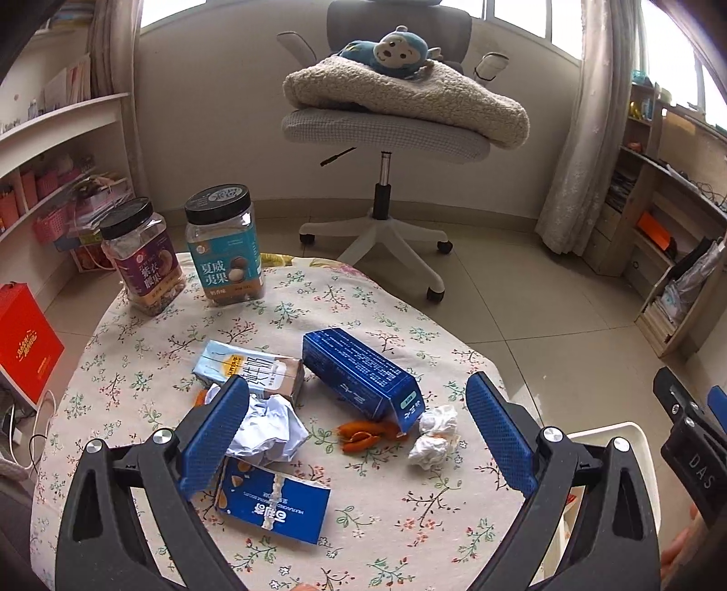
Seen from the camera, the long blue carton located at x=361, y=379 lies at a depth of 25 cm.
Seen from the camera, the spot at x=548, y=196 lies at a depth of 108 cm.
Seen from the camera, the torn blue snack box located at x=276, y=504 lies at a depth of 18 cm.
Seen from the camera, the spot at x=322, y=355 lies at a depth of 27 cm.
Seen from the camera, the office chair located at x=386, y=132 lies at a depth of 49 cm.
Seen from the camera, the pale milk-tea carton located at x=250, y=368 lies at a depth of 28 cm.
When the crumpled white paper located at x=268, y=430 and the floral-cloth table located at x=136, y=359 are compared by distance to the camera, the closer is the crumpled white paper.
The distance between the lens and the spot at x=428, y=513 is 20 cm.
